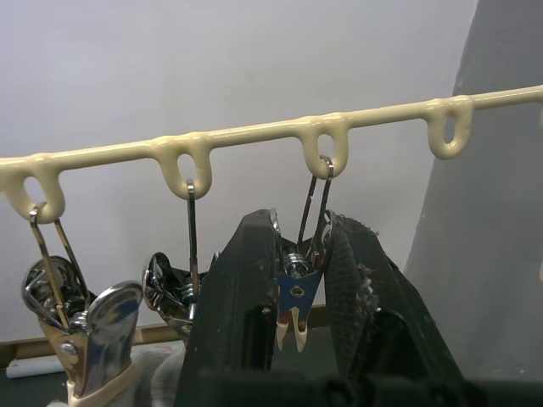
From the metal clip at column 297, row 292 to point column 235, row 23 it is 0.61 m.
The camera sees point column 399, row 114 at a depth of 0.13 m.
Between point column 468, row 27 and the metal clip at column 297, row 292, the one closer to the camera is the metal clip at column 297, row 292.
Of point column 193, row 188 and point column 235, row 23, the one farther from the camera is point column 235, row 23.
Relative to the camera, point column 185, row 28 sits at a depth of 0.59 m.
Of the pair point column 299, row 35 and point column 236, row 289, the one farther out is point column 299, row 35.
